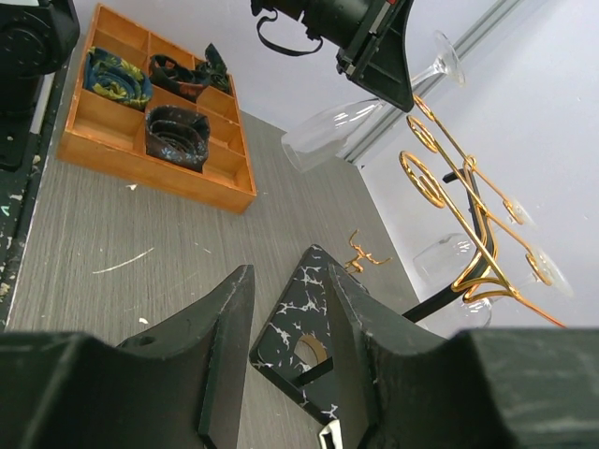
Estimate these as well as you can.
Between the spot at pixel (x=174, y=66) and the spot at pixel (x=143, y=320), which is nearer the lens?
the spot at pixel (x=143, y=320)

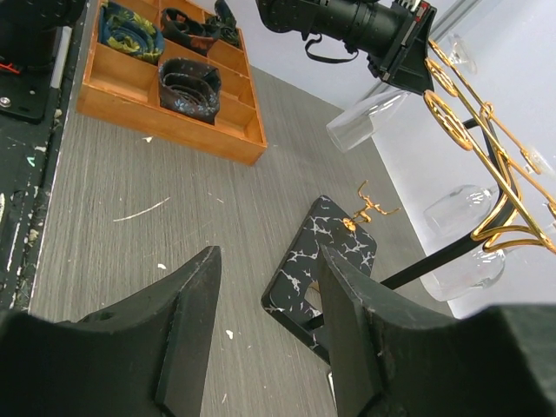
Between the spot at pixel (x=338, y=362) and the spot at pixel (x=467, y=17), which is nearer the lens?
the spot at pixel (x=338, y=362)

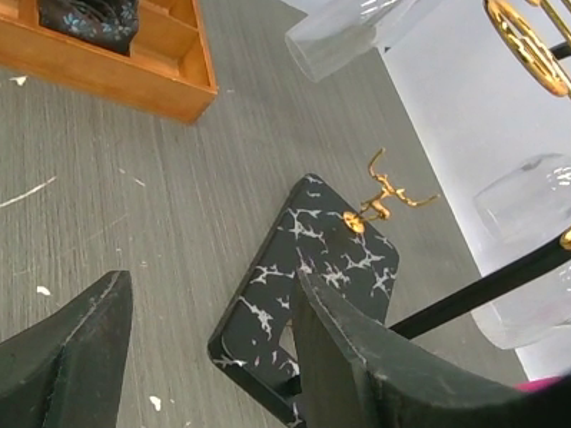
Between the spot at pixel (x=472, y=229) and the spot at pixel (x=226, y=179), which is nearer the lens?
the spot at pixel (x=226, y=179)

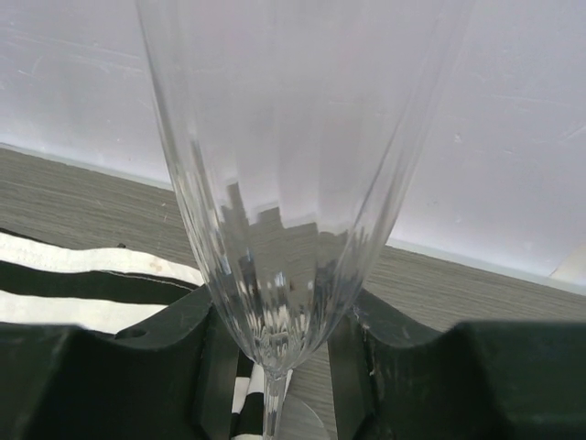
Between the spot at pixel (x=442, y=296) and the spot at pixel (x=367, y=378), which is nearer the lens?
the spot at pixel (x=367, y=378)

